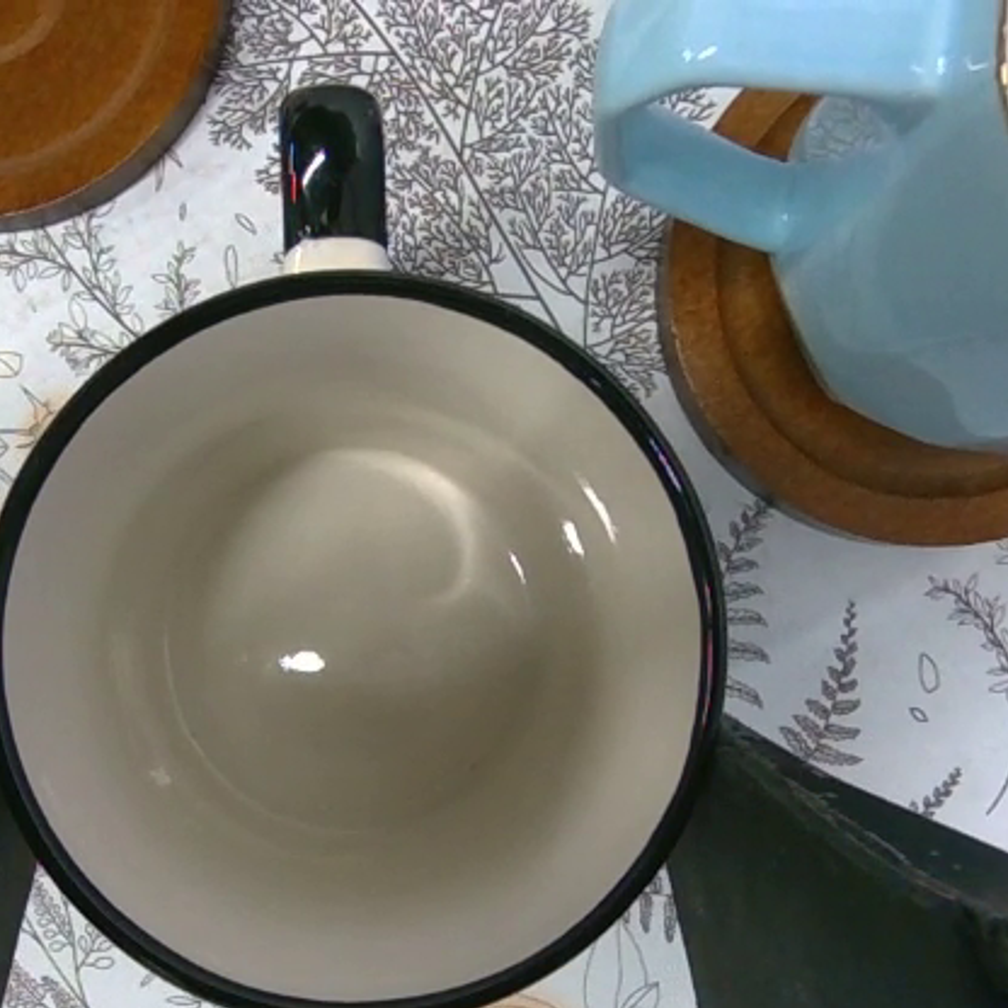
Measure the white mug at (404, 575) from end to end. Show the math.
Physical size ≈ 9.0 cm
Opposite edges: (132, 952), (573, 344)
Size in pixels = sqrt((573 - 132)^2 + (952 - 344)^2) = 751 px
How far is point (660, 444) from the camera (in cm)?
12.7
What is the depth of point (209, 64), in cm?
22.4
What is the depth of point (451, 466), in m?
0.14
